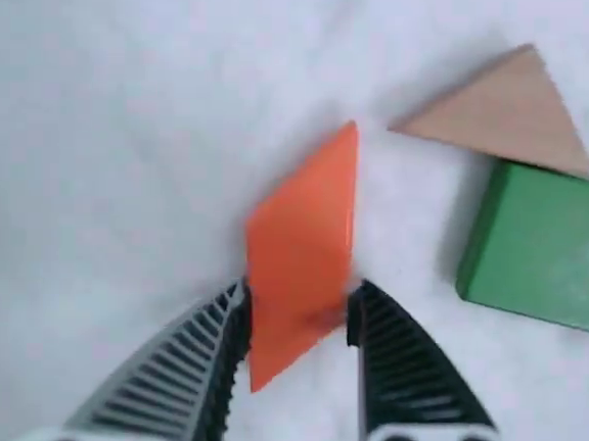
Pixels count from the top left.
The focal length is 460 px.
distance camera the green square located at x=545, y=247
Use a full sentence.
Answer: In camera coordinates, the green square located at x=545, y=247 has a depth of 10.5 centimetres.
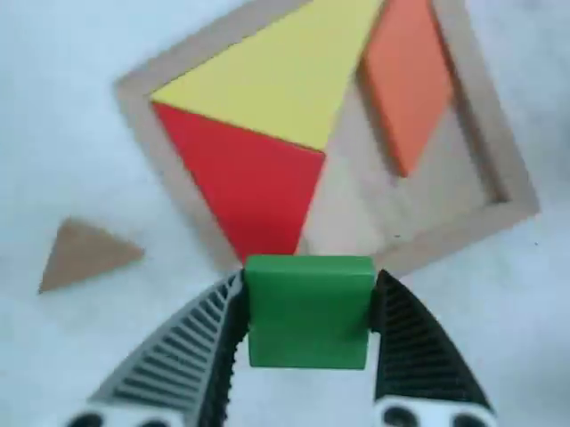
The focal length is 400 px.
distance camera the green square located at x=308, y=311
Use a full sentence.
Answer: In camera coordinates, the green square located at x=308, y=311 has a depth of 12.0 centimetres.
